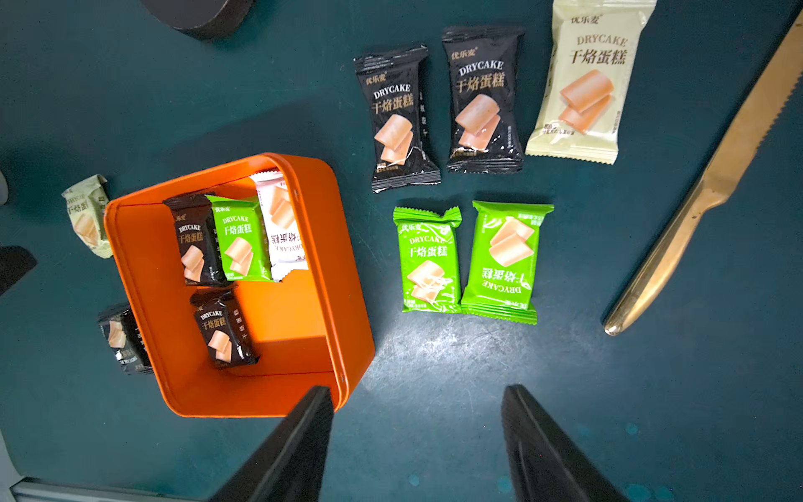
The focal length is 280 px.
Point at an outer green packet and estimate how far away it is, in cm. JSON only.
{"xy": [497, 293], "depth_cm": 20.7}
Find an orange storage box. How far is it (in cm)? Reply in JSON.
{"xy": [305, 314], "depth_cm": 27.1}
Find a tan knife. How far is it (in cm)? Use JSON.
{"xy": [670, 243], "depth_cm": 18.3}
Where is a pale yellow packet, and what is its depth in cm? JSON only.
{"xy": [85, 195], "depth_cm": 29.5}
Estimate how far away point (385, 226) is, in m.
0.237
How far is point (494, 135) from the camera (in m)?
0.187
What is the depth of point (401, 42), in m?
0.208
